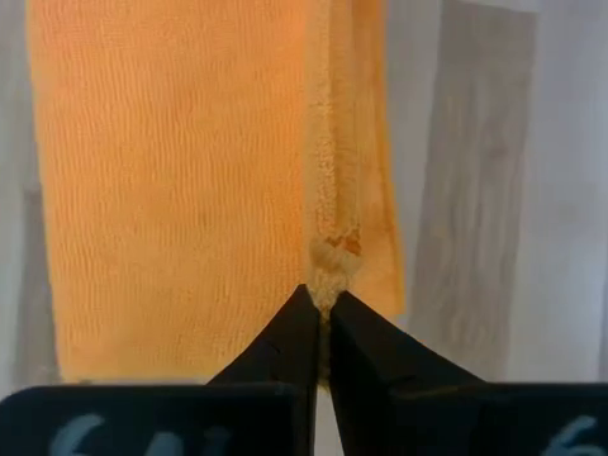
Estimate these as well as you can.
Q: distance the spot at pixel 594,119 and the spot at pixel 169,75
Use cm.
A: 19.0 cm
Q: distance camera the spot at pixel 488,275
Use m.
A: 0.187 m
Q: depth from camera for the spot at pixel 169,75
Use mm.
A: 158 mm
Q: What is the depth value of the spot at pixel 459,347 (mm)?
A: 184 mm
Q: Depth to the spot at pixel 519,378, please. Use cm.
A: 18.7 cm
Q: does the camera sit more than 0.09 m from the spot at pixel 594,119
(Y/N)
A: Y
